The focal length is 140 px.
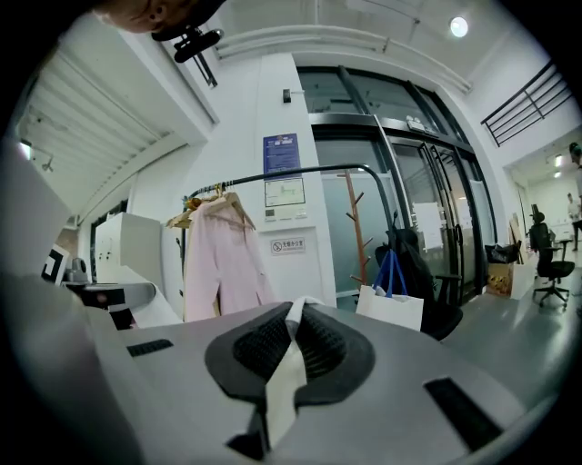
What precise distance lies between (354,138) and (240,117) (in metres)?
1.40

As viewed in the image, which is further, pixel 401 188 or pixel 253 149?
pixel 401 188

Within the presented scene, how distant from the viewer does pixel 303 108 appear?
110.4cm

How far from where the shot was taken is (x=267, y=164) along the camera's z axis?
103.8 centimetres

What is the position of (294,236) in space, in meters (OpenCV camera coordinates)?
(-0.011, 0.011, 1.012)

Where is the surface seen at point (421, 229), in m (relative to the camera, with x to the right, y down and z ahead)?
(1.471, -0.070, 1.277)

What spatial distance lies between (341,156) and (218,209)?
1568 mm

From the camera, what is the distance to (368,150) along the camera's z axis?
4.926ft

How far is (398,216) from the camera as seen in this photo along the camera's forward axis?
132.8cm

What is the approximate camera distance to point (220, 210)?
19.49 inches

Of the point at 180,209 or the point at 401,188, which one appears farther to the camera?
the point at 401,188

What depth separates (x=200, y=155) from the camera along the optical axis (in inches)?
43.88

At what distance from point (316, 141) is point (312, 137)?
1.900 ft

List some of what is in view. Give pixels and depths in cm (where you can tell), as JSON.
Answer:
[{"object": "wooden coat stand", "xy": [356, 228], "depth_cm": 84.3}, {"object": "cloth", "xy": [284, 382]}]

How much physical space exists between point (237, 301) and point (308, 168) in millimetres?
653

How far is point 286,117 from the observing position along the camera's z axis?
109.2cm

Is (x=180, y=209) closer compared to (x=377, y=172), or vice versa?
(x=180, y=209)

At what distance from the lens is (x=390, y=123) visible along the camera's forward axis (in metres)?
1.32
